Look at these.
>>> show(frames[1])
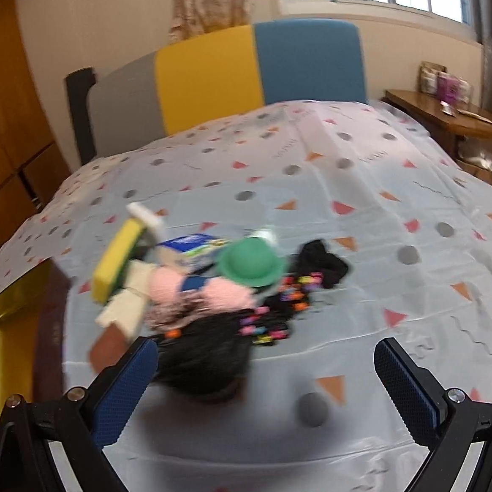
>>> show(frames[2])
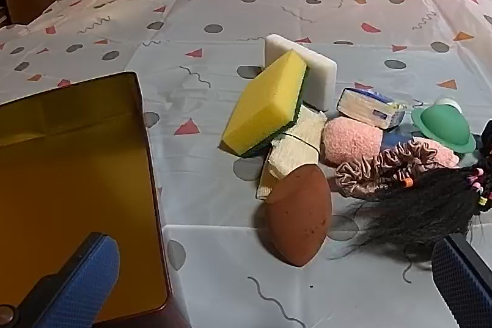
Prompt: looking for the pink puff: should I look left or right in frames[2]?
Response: right

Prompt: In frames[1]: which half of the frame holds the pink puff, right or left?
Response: left

